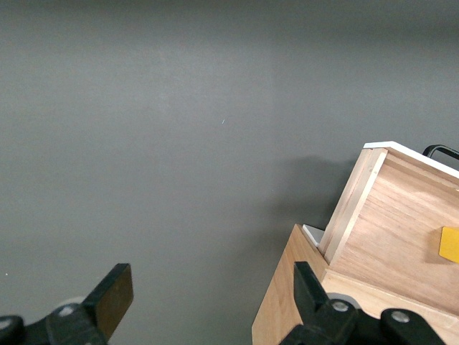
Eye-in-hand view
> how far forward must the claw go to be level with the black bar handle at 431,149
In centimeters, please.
For the fingertips to be even with the black bar handle at 431,149, the arm must advance 25.0 centimeters.
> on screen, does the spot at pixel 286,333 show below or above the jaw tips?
The spot at pixel 286,333 appears below the jaw tips in the photo.
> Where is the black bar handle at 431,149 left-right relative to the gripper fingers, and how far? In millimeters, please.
Measured sideways from the fingers, the position of the black bar handle at 431,149 is 304 millimeters to the right.
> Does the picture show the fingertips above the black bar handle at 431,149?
No.
